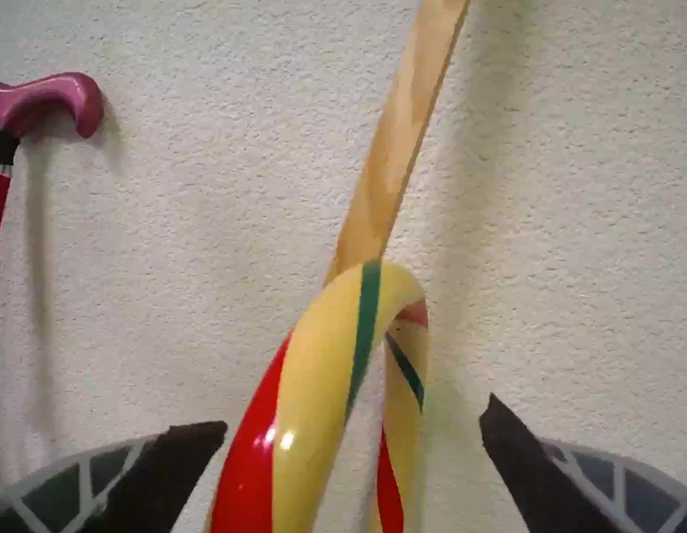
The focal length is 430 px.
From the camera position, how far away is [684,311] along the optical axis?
21.5 cm

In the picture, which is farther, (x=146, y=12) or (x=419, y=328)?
(x=146, y=12)

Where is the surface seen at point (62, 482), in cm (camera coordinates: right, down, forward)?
(-5.3, 3.9, 6.9)

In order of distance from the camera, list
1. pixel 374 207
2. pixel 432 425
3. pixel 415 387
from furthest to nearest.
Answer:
pixel 432 425, pixel 415 387, pixel 374 207

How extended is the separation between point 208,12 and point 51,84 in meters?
0.115

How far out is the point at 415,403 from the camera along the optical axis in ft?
0.759

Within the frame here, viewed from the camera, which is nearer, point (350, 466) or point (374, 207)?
point (374, 207)

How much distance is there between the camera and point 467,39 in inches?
8.93

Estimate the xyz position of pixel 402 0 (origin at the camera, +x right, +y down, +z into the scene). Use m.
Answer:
(0.032, -0.148, 0.232)

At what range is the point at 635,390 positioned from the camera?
22.5cm

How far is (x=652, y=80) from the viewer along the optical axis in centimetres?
20.8

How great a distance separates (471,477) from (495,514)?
0.107 ft

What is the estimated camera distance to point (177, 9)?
259mm

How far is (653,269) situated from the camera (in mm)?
218

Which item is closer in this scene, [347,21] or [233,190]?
[347,21]

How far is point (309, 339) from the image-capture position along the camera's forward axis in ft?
0.332

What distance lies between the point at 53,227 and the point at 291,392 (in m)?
0.296

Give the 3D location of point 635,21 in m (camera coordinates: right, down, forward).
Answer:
(0.157, -0.136, 0.206)

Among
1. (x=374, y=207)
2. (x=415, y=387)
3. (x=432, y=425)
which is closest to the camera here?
(x=374, y=207)

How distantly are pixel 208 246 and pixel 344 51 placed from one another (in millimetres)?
142

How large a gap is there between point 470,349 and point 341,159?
0.134 meters

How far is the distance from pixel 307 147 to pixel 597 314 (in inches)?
7.58

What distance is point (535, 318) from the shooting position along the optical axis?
23.4cm
